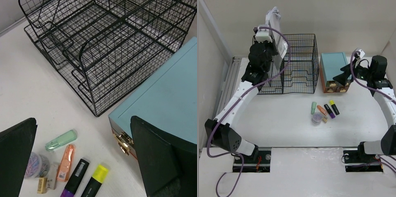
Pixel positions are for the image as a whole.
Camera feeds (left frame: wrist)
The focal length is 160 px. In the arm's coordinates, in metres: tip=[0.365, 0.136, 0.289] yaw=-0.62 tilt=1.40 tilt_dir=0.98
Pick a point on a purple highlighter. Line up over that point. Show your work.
Purple highlighter: at (75, 177)
Going straight down, the gripper lands at: (105, 165)
Error right in the image ≈ -0.068 m
Error up in the image ≈ -0.027 m
Image right, in the arm's axes = (cos(yaw), sin(yaw)) = (cos(-0.62), sin(-0.62)) = (0.814, -0.581)
Image up, in the arm's axes = (-sin(yaw), cos(yaw)) = (0.581, 0.814)
Move = error right · image right + error up · image up = -0.068 · (0.814, -0.581) + (-0.027) · (0.581, 0.814) = (-0.071, 0.018) m
New position = tip + move = (0.365, 0.136) + (-0.071, 0.018) = (0.294, 0.154) m
Distance to move = √((-0.071)² + 0.018²) = 0.073 m
Lined up before the move (within 0.02 m)? 0.073 ≥ 0.02, so no
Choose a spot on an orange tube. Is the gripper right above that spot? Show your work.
Orange tube: at (65, 163)
Going straight down, the gripper lands at: (105, 165)
Error right in the image ≈ -0.095 m
Error up in the image ≈ 0.005 m
Image right, in the arm's axes = (cos(yaw), sin(yaw)) = (cos(-0.62), sin(-0.62)) = (0.814, -0.581)
Image up, in the arm's axes = (-sin(yaw), cos(yaw)) = (0.581, 0.814)
Move = error right · image right + error up · image up = -0.095 · (0.814, -0.581) + 0.005 · (0.581, 0.814) = (-0.074, 0.059) m
New position = tip + move = (0.365, 0.136) + (-0.074, 0.059) = (0.291, 0.195) m
Distance to move = √((-0.074)² + 0.059²) = 0.095 m
Lined up (within 0.02 m)? 0.095 ≥ 0.02, so no
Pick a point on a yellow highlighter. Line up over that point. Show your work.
Yellow highlighter: at (95, 180)
Going straight down, the gripper lands at: (105, 165)
Error right in the image ≈ -0.023 m
Error up in the image ≈ -0.033 m
Image right, in the arm's axes = (cos(yaw), sin(yaw)) = (cos(-0.62), sin(-0.62)) = (0.814, -0.581)
Image up, in the arm's axes = (-sin(yaw), cos(yaw)) = (0.581, 0.814)
Move = error right · image right + error up · image up = -0.023 · (0.814, -0.581) + (-0.033) · (0.581, 0.814) = (-0.038, -0.013) m
New position = tip + move = (0.365, 0.136) + (-0.038, -0.013) = (0.327, 0.123) m
Distance to move = √((-0.038)² + (-0.013)²) = 0.040 m
Lined up before the move (within 0.02 m)? 0.040 ≥ 0.02, so no
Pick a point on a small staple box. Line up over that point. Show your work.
Small staple box: at (42, 185)
Going straight down, the gripper lands at: (105, 165)
Error right in the image ≈ -0.142 m
Error up in the image ≈ -0.041 m
Image right, in the arm's axes = (cos(yaw), sin(yaw)) = (cos(-0.62), sin(-0.62)) = (0.814, -0.581)
Image up, in the arm's axes = (-sin(yaw), cos(yaw)) = (0.581, 0.814)
Move = error right · image right + error up · image up = -0.142 · (0.814, -0.581) + (-0.041) · (0.581, 0.814) = (-0.139, 0.049) m
New position = tip + move = (0.365, 0.136) + (-0.139, 0.049) = (0.226, 0.185) m
Distance to move = √((-0.139)² + 0.049²) = 0.147 m
Lined up before the move (within 0.02 m)? 0.147 ≥ 0.02, so no
